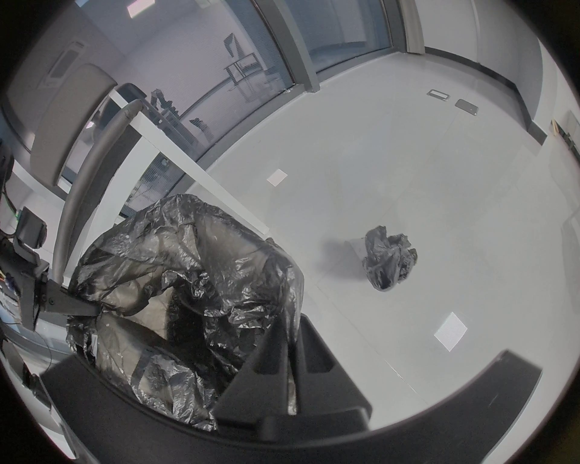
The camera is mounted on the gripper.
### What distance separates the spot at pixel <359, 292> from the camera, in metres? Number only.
0.321

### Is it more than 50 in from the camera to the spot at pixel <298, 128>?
No

